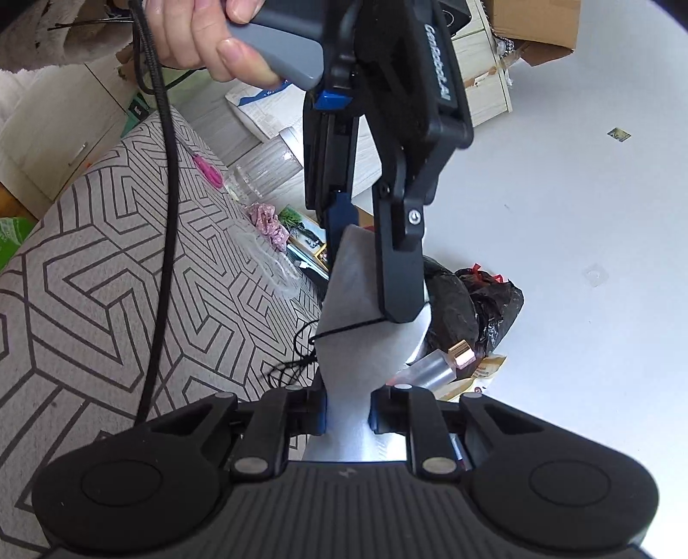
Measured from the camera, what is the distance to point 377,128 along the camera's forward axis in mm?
112

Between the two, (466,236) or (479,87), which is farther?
(479,87)

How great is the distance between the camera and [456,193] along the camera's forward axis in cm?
97.0

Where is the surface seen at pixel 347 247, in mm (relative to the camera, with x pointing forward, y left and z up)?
(137, -1, 21)

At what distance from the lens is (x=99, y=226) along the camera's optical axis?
0.525 feet

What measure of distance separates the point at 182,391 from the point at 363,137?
3.472 ft

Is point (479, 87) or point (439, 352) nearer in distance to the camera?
point (439, 352)

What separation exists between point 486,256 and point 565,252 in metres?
0.223

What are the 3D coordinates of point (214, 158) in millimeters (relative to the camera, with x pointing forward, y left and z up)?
(538, 251, 266)

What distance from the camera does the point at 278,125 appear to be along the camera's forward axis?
795 millimetres

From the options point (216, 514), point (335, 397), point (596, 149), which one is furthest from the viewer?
point (596, 149)

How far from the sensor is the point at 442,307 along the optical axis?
21.85 inches

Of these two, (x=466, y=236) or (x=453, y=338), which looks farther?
(x=466, y=236)

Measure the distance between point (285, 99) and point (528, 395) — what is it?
0.949 meters

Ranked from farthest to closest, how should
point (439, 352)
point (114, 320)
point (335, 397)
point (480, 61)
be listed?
point (480, 61) → point (439, 352) → point (114, 320) → point (335, 397)

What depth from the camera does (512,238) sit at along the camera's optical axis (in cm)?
78.7

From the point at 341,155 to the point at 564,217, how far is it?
86.1 centimetres

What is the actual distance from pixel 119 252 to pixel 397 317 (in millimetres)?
179

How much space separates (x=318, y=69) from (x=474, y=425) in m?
0.155

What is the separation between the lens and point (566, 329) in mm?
594

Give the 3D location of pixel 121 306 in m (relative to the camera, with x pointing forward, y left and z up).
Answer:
(0.152, 0.128, -0.005)

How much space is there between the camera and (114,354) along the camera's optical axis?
129 mm

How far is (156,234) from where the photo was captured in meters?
0.228
